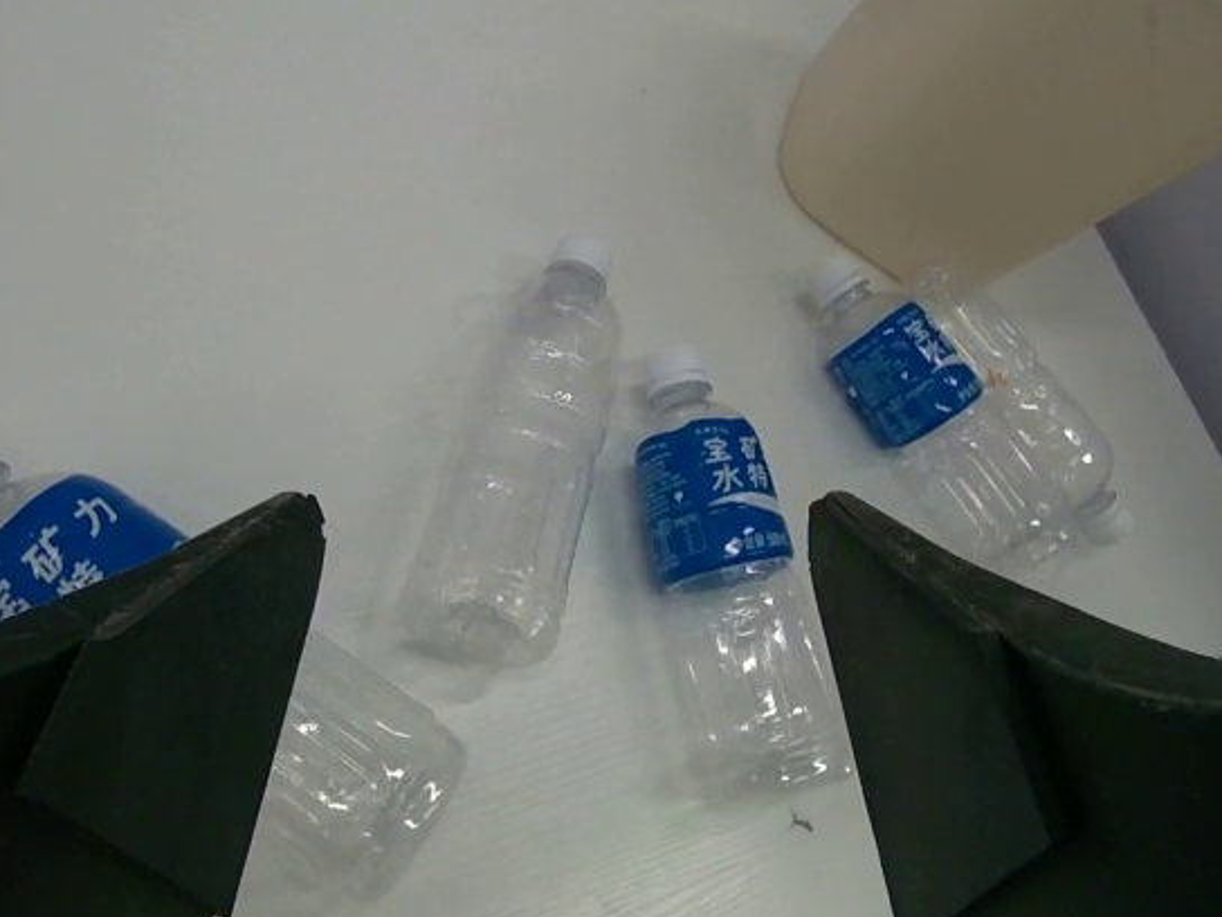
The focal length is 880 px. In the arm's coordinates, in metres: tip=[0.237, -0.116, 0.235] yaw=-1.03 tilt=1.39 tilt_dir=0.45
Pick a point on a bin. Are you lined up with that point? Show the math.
Bin: at (1020, 79)
Spot straight below the gripper: (329, 696)
Gap right in the picture: about 0.279 m
Gap up in the picture: about 0.300 m
Picture right, in the arm's axes = (cos(yaw), sin(yaw)) = (cos(-1.03), sin(-1.03)) = (0.515, -0.857)
Picture up, in the arm's axes = (-sin(yaw), cos(yaw)) = (0.857, 0.515)
Move = gap right * picture right + gap up * picture up = 0.279 * (0.515, -0.857) + 0.300 * (0.857, 0.515) = (0.401, -0.085) m
Target = tip + move = (0.237, -0.116) + (0.401, -0.085) = (0.638, -0.201) m
Distance to move = sqrt(0.401^2 + (-0.085)^2) = 0.410 m
Lined up (within 0.02 m)? 0.410 >= 0.02, so no
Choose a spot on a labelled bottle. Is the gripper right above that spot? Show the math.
Labelled bottle: at (719, 572)
Spot straight below the gripper: (329, 696)
Gap right in the picture: about 0.153 m
Gap up in the picture: about 0.059 m
Picture right, in the arm's axes = (cos(yaw), sin(yaw)) = (cos(-1.03), sin(-1.03)) = (0.515, -0.857)
Picture up, in the arm's axes = (-sin(yaw), cos(yaw)) = (0.857, 0.515)
Move = gap right * picture right + gap up * picture up = 0.153 * (0.515, -0.857) + 0.059 * (0.857, 0.515) = (0.129, -0.101) m
Target = tip + move = (0.237, -0.116) + (0.129, -0.101) = (0.366, -0.217) m
Distance to move = sqrt(0.129^2 + (-0.101)^2) = 0.164 m
Lined up (within 0.02 m)? 0.164 >= 0.02, so no
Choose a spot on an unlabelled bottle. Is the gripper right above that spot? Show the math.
Unlabelled bottle: at (529, 448)
Spot straight below the gripper: (329, 696)
Gap right in the picture: about 0.076 m
Gap up in the picture: about 0.117 m
Picture right, in the arm's axes = (cos(yaw), sin(yaw)) = (cos(-1.03), sin(-1.03)) = (0.515, -0.857)
Picture up, in the arm's axes = (-sin(yaw), cos(yaw)) = (0.857, 0.515)
Move = gap right * picture right + gap up * picture up = 0.076 * (0.515, -0.857) + 0.117 * (0.857, 0.515) = (0.139, -0.005) m
Target = tip + move = (0.237, -0.116) + (0.139, -0.005) = (0.376, -0.121) m
Distance to move = sqrt(0.139^2 + (-0.005)^2) = 0.139 m
Lined up (within 0.02 m)? 0.139 >= 0.02, so no
